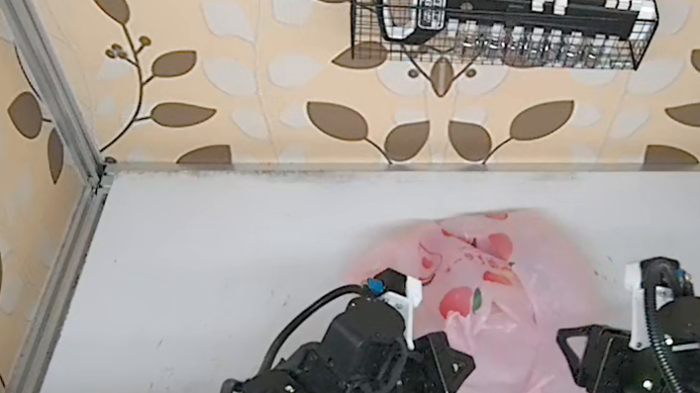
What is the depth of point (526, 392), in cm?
91.5
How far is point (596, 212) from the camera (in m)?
1.223
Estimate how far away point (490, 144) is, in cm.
123.7
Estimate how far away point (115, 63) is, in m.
1.115
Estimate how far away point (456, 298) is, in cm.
93.5
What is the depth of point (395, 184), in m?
1.219
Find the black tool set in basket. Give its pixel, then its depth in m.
(419, 1), 0.860 m
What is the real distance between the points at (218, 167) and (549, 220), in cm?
56.9
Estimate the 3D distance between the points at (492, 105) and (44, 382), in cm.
77.6
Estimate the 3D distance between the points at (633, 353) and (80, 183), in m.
0.980
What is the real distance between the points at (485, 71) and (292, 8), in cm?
30.8
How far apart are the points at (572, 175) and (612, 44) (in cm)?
37.7
